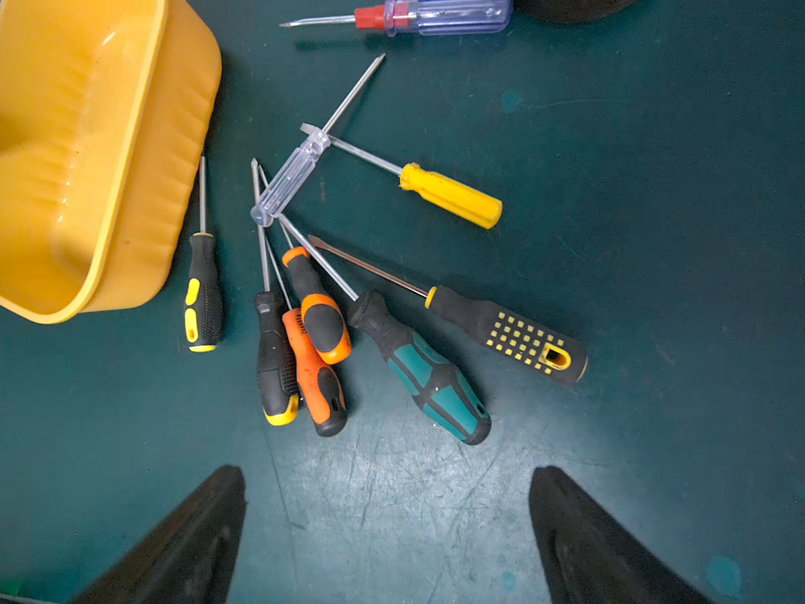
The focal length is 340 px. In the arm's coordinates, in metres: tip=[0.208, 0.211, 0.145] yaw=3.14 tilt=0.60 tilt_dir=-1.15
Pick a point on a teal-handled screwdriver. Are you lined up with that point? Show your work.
Teal-handled screwdriver: at (430, 369)
Spot straight below the gripper: (430, 406)
Gap right in the picture: about 0.000 m
Gap up in the picture: about 0.020 m
Picture right, in the arm's axes = (cos(yaw), sin(yaw)) = (cos(3.14), sin(3.14)) = (-1.000, 0.002)
Picture up, in the arm's axes = (-sin(yaw), cos(yaw)) = (-0.002, -1.000)
Move = gap right * picture right + gap up * picture up = 0.000 * (-1.000, 0.002) + 0.020 * (-0.002, -1.000) = (0.000, -0.020) m
Target = tip + move = (0.208, 0.211) + (0.000, -0.020) = (0.208, 0.191) m
Distance to move = sqrt(0.000^2 + (-0.020)^2) = 0.02000 m
Lined up (within 0.02 m)? 0.02000 >= 0.02, so no
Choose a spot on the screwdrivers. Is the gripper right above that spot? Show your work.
Screwdrivers: at (321, 326)
Spot straight below the gripper: (430, 406)
Gap right in the picture: about -0.073 m
Gap up in the picture: about 0.043 m
Picture right, in the arm's axes = (cos(yaw), sin(yaw)) = (cos(3.14), sin(3.14)) = (-1.000, 0.002)
Picture up, in the arm's axes = (-sin(yaw), cos(yaw)) = (-0.002, -1.000)
Move = gap right * picture right + gap up * picture up = -0.073 * (-1.000, 0.002) + 0.043 * (-0.002, -1.000) = (0.073, -0.043) m
Target = tip + move = (0.208, 0.211) + (0.073, -0.043) = (0.281, 0.168) m
Distance to move = sqrt(0.073^2 + (-0.043)^2) = 0.085 m
Lined up (within 0.02 m)? 0.085 >= 0.02, so no
